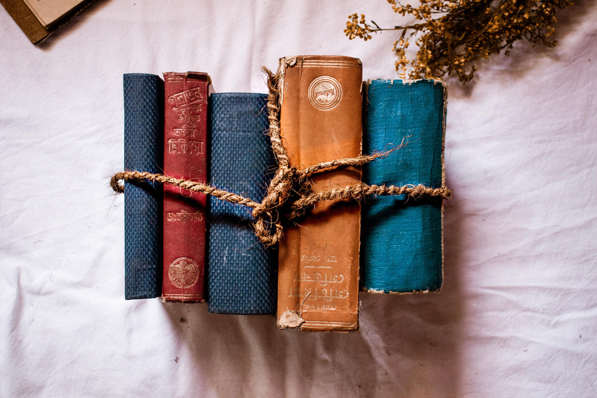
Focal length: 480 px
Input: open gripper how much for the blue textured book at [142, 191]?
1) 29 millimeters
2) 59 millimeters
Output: 1
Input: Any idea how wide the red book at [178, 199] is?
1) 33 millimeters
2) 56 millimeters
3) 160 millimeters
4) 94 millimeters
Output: 1
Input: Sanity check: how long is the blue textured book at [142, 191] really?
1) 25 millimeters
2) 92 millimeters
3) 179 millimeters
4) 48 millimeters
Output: 3
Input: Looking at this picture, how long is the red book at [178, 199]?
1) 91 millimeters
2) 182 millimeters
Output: 2
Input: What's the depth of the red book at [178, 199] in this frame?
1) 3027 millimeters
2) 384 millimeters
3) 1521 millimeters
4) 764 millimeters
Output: 2
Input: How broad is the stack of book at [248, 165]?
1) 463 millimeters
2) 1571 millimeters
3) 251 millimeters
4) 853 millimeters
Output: 3
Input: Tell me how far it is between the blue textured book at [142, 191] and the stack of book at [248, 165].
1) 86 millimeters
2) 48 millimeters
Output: 1
